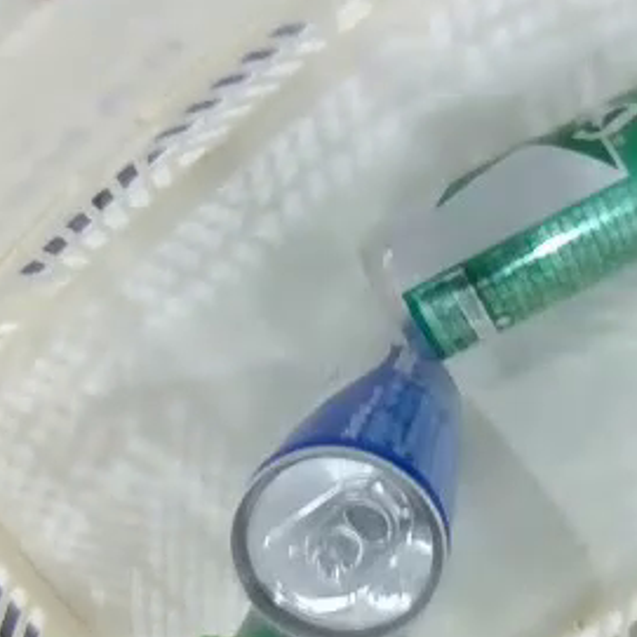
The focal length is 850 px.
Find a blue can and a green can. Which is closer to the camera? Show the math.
Blue can: at (349, 501), depth ~ 18.9 cm
Green can: at (595, 208), depth ~ 24.9 cm
Compare the depths: 18.9 < 24.9
Closer: blue can
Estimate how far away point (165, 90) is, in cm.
20.4
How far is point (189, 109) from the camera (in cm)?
23.3
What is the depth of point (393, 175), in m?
0.299
